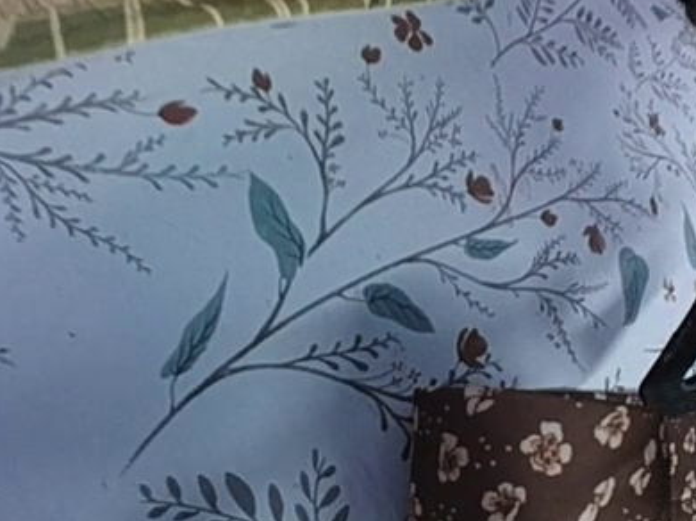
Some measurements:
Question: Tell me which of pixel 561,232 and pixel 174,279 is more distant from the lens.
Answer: Pixel 561,232.

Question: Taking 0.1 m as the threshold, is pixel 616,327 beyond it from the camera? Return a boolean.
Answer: True

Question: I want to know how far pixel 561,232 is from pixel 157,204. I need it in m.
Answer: About 0.137 m.

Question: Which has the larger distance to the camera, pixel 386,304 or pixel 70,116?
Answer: Pixel 386,304.

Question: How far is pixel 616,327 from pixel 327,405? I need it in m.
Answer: About 0.120 m.

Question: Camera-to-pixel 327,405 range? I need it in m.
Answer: About 0.147 m.

